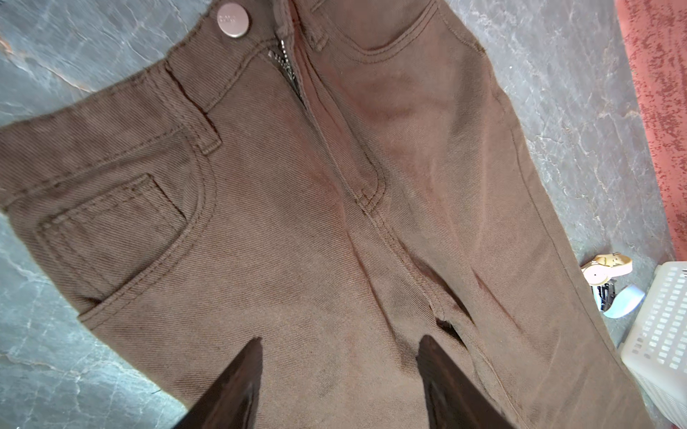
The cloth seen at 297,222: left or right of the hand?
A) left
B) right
A
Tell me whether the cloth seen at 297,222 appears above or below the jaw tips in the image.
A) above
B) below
A
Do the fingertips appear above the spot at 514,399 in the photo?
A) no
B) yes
B
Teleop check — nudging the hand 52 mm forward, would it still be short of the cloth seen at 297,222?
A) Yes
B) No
A
